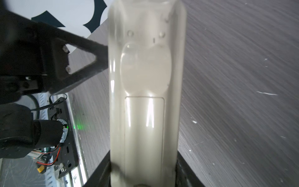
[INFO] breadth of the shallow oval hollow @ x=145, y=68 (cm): 3.0
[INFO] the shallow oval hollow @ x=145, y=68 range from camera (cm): 6.1
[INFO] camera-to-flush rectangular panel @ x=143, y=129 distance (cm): 6.4
